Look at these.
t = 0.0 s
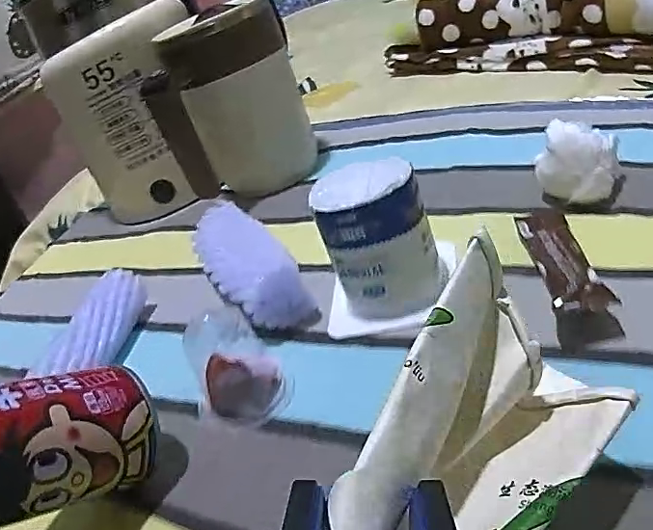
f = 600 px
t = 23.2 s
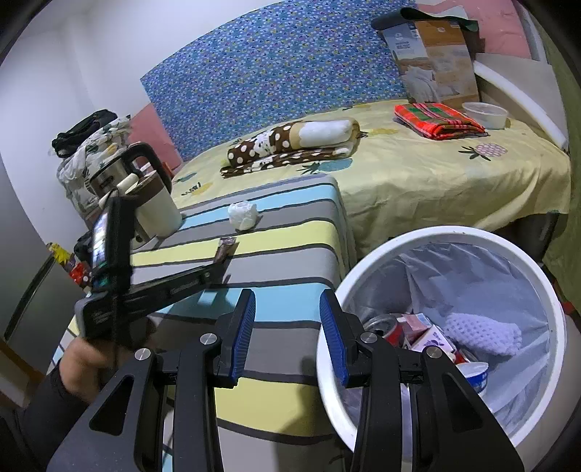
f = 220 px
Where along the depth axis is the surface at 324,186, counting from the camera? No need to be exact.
14 in

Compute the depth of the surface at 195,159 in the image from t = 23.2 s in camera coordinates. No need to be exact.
54 in

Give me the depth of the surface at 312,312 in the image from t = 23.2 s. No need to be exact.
8 in

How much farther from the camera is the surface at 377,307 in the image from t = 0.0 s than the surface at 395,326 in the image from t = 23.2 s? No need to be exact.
3 in

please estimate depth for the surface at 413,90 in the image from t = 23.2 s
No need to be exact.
34 in

